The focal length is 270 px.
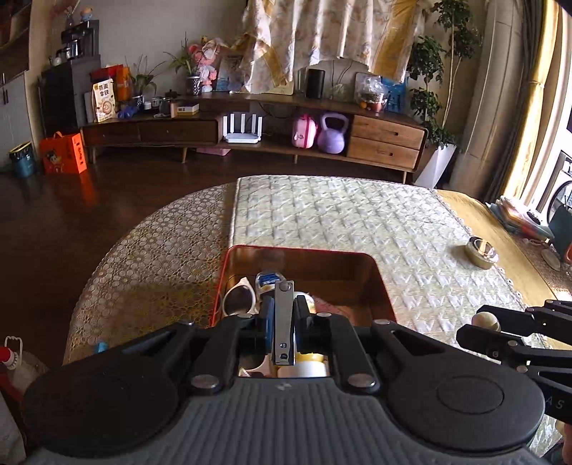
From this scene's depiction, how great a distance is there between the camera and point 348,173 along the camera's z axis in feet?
5.610

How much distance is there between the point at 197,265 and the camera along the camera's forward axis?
1.232 ft

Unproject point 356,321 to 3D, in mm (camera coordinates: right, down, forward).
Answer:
(91, 103, 316)

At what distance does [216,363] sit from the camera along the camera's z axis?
0.216 ft

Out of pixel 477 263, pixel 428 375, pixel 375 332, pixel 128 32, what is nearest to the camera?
pixel 428 375

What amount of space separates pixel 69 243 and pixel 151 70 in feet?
4.626

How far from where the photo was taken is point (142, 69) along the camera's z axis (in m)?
1.560

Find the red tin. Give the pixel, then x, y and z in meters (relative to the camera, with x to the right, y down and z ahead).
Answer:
(381, 288), at (0.113, 0.057, 0.290)

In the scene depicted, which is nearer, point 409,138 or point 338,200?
point 338,200

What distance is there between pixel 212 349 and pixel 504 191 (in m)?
2.015

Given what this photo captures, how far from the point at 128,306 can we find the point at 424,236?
1.715ft

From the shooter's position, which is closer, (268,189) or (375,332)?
(375,332)

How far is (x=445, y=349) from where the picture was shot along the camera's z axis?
0.068 meters

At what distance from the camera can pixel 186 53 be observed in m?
1.487

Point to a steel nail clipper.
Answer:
(284, 318)

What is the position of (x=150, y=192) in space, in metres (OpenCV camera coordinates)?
(-0.785, -0.273, 1.432)

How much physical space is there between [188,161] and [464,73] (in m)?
2.104

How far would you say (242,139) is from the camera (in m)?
1.686

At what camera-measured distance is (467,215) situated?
57.7 cm
